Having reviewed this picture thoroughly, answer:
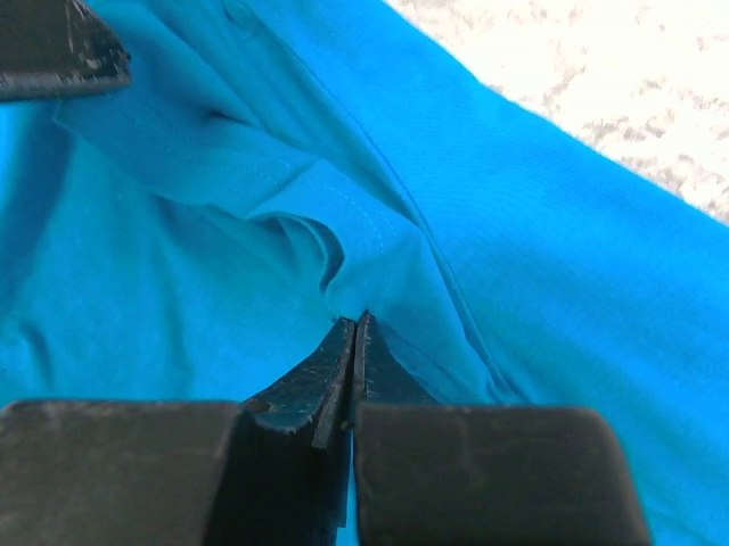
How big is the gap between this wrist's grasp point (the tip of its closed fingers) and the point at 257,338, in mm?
40

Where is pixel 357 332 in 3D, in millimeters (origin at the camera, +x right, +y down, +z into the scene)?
(-5, 17, 127)

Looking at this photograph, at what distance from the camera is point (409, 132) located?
0.15m

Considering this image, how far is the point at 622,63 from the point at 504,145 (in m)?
0.05

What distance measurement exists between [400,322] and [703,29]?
137 millimetres

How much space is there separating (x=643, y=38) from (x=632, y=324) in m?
0.09

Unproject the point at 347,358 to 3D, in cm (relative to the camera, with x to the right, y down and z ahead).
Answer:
(-0.6, 2.1, 10.5)

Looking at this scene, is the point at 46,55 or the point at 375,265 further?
the point at 375,265

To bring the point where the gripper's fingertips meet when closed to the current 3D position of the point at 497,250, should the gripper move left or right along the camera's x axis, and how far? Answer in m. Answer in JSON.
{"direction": "right", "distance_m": 0.045}

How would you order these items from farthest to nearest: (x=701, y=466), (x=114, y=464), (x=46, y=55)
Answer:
(x=701, y=466) → (x=46, y=55) → (x=114, y=464)

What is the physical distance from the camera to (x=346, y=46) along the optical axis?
14.6cm

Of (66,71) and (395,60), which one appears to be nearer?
(66,71)

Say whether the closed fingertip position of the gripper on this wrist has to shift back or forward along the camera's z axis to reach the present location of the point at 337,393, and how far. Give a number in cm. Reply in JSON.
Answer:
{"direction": "back", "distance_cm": 6.4}

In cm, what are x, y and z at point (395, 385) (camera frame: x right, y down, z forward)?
(0.4, 2.2, 8.8)

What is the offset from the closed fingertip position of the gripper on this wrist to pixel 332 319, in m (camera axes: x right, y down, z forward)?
(-0.009, -0.001, 0.009)

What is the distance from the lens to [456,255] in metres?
0.15

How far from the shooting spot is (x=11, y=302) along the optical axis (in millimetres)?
170

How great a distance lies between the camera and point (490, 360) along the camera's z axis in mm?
147

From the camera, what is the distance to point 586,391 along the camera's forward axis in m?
0.14

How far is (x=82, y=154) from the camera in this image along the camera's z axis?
0.17 meters

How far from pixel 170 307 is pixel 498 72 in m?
0.14

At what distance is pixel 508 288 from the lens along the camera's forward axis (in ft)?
0.47

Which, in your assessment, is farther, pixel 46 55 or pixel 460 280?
pixel 460 280

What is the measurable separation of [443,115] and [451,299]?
6.0 centimetres

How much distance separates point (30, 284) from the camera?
0.17m

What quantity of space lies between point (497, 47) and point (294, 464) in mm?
148

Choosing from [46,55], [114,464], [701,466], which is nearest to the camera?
[114,464]
